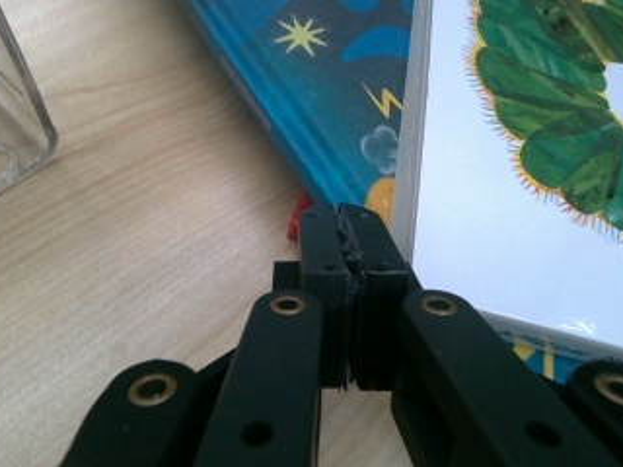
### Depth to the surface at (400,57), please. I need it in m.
about 0.142 meters

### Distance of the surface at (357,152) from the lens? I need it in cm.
about 12.2 centimeters

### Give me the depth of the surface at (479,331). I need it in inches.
about 2.6 inches

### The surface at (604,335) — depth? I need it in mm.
about 89 millimeters

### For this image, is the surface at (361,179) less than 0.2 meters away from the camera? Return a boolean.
true

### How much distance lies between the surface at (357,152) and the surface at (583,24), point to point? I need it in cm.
about 9.9 centimeters

